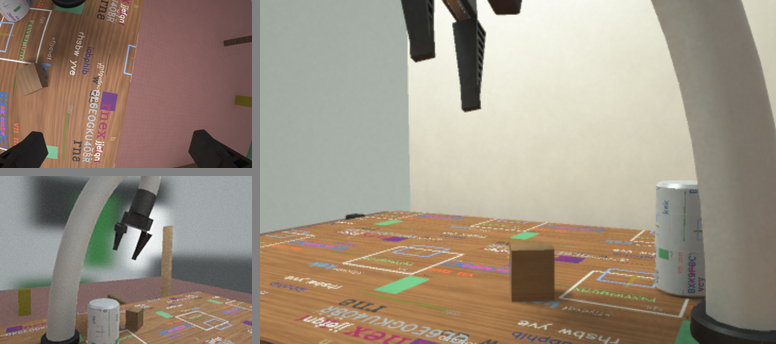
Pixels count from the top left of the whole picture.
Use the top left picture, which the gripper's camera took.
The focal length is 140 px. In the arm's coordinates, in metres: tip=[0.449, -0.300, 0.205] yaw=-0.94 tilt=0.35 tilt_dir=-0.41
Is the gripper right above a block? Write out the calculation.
Block: at (30, 79)
Spot straight below the gripper: (86, 100)
Offset right in the image ~ -0.098 m
Offset up in the image ~ 0.047 m
Image right, in the arm's axes = (cos(yaw), sin(yaw)) = (cos(-0.94), sin(-0.94)) = (0.590, -0.808)
Image up, in the arm's axes = (-sin(yaw), cos(yaw)) = (0.808, 0.590)
Move = offset right * image right + offset up * image up = -0.098 * (0.590, -0.808) + 0.047 * (0.808, 0.590) = (-0.020, 0.107) m
Goal = tip + move = (0.449, -0.300) + (-0.020, 0.107) = (0.429, -0.193) m
Length of the move = sqrt((-0.020)**2 + 0.107**2) = 0.109 m
Lined up (within 0.02 m)? 0.109 >= 0.02, so no
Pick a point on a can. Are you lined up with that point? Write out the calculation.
Can: at (7, 0)
Spot straight below the gripper: (86, 100)
Offset right in the image ~ -0.148 m
Offset up in the image ~ 0.181 m
Image right, in the arm's axes = (cos(yaw), sin(yaw)) = (cos(-0.94), sin(-0.94)) = (0.590, -0.808)
Image up, in the arm's axes = (-sin(yaw), cos(yaw)) = (0.808, 0.590)
Move = offset right * image right + offset up * image up = -0.148 * (0.590, -0.808) + 0.181 * (0.808, 0.590) = (0.059, 0.226) m
Goal = tip + move = (0.449, -0.300) + (0.059, 0.226) = (0.508, -0.074) m
Length of the move = sqrt(0.059**2 + 0.226**2) = 0.234 m
Lined up (within 0.02 m)? 0.234 >= 0.02, so no
